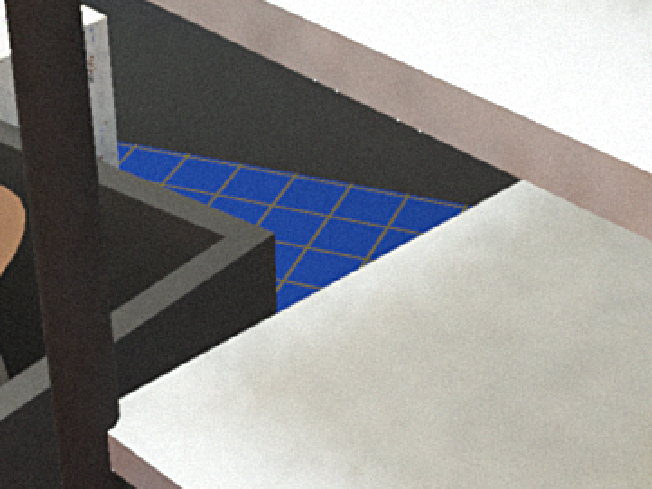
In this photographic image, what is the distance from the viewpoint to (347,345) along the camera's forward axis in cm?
58.4

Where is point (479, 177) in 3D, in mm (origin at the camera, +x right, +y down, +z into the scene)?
(99, -43, 1132)

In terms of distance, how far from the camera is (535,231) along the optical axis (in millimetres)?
642

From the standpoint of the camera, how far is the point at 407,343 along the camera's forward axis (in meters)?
0.584

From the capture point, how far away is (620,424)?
54.7 centimetres

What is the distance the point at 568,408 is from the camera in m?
0.554

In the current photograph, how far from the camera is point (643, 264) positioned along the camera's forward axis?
0.623m

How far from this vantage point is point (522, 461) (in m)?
0.533

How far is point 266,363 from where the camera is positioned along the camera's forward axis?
57.6 cm

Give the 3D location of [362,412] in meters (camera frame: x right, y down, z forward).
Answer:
(0.011, 0.053, 0.554)

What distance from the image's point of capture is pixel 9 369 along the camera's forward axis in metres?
0.818
